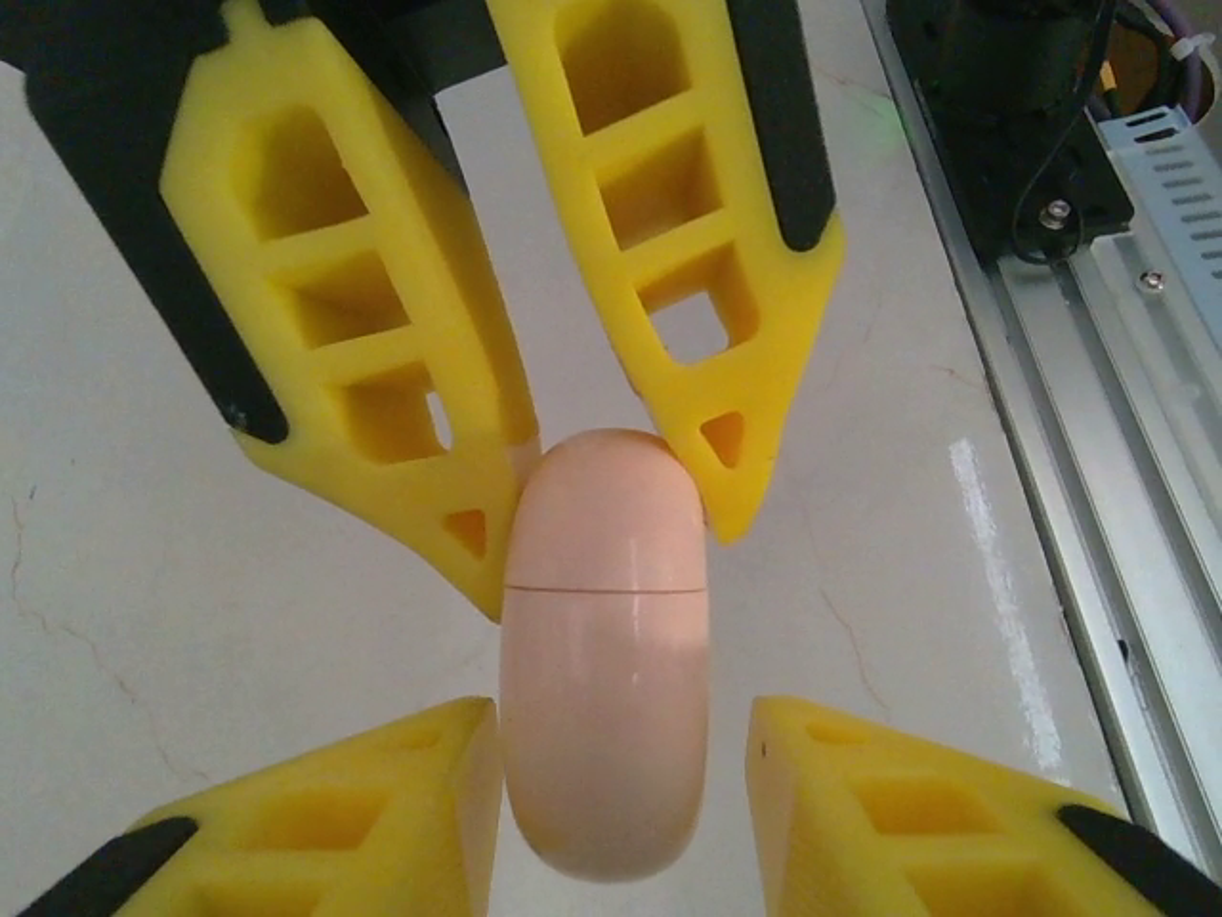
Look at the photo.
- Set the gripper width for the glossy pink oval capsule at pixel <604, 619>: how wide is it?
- About 2.1 centimetres
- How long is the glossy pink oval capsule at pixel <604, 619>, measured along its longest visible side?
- About 4.4 centimetres
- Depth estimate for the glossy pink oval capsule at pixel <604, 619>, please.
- About 7.0 centimetres
